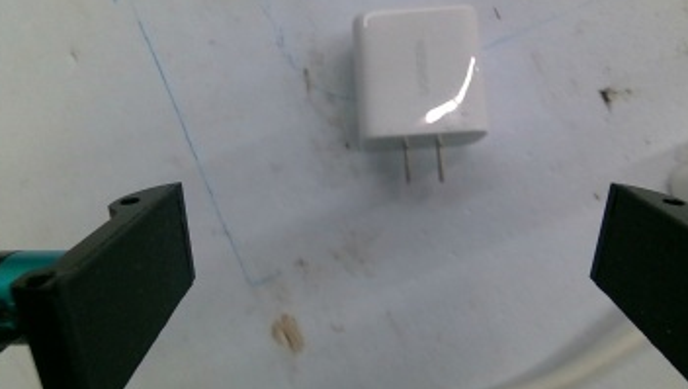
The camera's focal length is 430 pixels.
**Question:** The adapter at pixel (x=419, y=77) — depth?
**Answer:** 15.2cm

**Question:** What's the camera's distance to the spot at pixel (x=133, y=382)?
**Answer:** 17.3cm

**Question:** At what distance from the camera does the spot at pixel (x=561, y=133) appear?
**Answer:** 17.6cm

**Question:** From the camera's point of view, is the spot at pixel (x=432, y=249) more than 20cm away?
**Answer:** No

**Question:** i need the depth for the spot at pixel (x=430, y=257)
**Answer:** 17.3cm

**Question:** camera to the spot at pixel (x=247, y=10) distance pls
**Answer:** 18.8cm

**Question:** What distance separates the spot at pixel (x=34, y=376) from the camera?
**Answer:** 17.7cm

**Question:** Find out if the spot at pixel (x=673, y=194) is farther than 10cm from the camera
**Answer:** Yes

